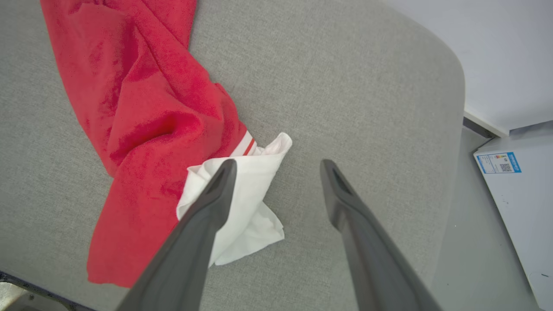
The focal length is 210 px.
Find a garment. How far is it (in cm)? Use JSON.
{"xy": [147, 112], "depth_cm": 16.9}
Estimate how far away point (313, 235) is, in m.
0.232
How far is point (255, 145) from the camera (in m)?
0.225
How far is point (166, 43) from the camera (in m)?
0.206
